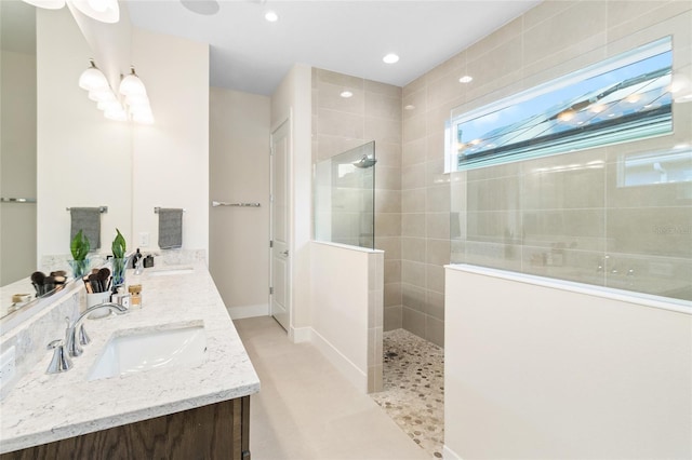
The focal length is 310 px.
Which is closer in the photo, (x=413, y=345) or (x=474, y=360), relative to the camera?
(x=474, y=360)

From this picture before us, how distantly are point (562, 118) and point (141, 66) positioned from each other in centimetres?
304

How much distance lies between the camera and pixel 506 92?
5.11ft

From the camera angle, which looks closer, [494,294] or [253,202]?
[494,294]

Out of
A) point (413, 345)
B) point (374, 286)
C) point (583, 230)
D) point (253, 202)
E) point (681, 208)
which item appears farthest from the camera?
point (253, 202)

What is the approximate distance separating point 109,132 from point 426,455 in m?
2.53

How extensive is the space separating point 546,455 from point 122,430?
1.40 meters

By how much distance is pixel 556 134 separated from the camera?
54.5 inches

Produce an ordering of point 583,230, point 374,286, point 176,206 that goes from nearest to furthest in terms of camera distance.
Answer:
point 583,230 → point 374,286 → point 176,206

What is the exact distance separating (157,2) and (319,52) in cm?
130

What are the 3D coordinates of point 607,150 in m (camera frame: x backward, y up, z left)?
(-1.26, 0.32, -1.05)

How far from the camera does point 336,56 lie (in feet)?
9.87

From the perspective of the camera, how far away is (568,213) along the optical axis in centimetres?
141

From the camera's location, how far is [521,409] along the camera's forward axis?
4.14 ft

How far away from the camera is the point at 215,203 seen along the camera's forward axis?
3.76 meters

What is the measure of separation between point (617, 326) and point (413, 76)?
3.12m

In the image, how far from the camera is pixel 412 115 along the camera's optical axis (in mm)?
3504

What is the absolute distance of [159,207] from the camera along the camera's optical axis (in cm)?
263

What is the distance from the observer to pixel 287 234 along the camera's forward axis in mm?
3451

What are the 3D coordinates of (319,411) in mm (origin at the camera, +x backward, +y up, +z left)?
(-2092, -1218, 177)

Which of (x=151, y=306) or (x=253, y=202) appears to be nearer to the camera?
(x=151, y=306)

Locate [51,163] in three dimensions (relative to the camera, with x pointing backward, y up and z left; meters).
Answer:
(-1.13, 0.24, 1.06)

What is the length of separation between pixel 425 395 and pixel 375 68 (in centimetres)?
305
